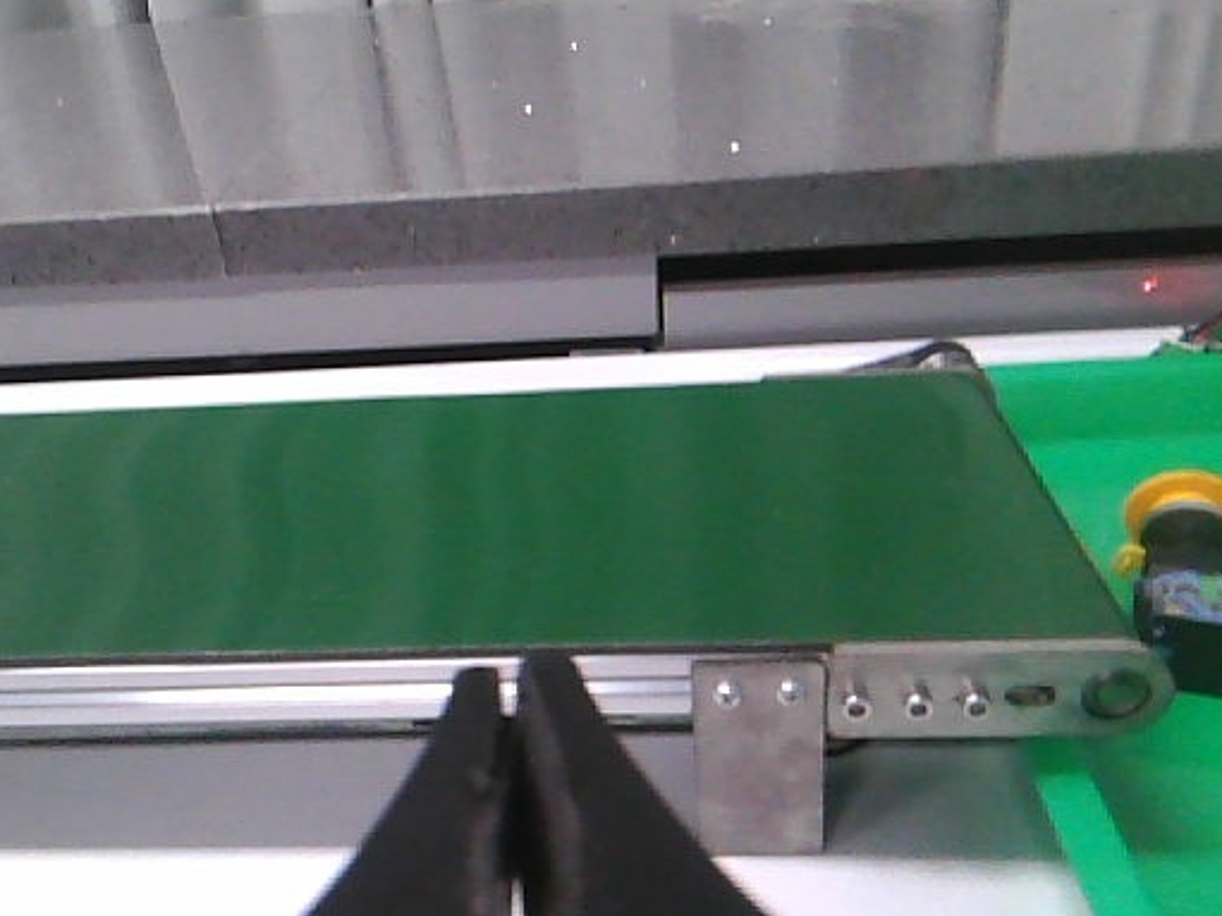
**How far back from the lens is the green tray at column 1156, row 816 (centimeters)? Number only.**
30.3

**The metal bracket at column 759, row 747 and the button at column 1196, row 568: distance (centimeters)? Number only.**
15.3

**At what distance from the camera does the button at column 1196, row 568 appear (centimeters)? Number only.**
34.7

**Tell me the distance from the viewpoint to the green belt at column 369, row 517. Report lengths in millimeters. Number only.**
358

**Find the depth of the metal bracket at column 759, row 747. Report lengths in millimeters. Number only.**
294

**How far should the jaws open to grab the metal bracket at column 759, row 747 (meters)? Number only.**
0.031

